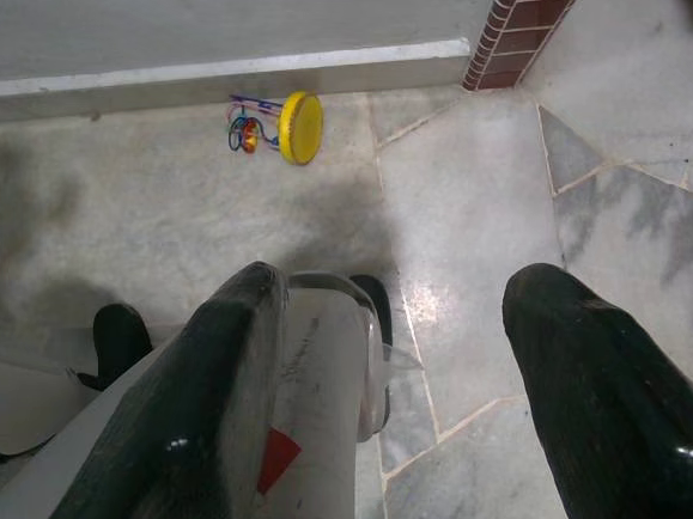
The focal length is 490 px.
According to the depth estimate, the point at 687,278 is sixty centimetres from the camera.
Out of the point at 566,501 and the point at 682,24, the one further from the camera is the point at 682,24.
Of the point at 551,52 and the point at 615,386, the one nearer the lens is the point at 615,386.
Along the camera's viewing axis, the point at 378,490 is sixty-three centimetres out.
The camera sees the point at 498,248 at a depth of sixty-two centimetres.
